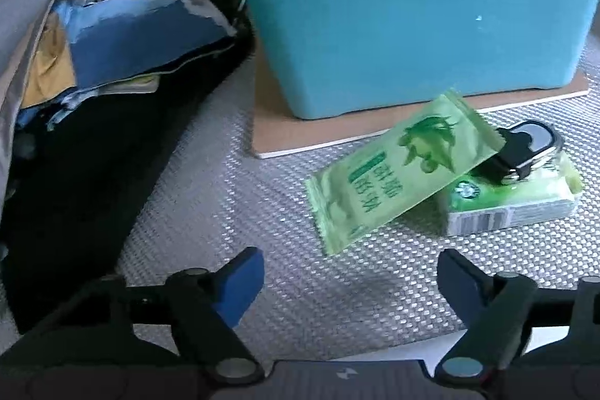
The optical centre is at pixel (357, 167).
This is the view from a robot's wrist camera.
Q1. where is the green sachet relative to the camera? answer as x, y, z in inches, using x right, y down, z forward.
A1. (1.0, 0.2, 7.8)

Q2. Give the tissue pack's coordinates in the camera frame, in inches, with axes x right, y down, z forward.
A2. (3.0, 0.8, 6.8)

